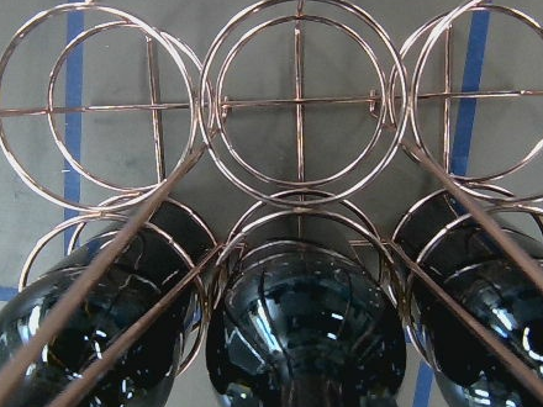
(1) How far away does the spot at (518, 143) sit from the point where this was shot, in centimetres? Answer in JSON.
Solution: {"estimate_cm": 34.2}
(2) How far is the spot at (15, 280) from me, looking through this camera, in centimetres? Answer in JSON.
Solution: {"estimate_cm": 37.7}
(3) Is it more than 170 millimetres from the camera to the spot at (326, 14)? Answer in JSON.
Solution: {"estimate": true}
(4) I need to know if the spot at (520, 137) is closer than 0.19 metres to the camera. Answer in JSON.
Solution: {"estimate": false}
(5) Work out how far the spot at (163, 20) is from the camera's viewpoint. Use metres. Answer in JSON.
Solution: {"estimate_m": 0.340}
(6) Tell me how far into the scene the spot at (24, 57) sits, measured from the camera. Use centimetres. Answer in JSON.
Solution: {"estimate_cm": 34.9}
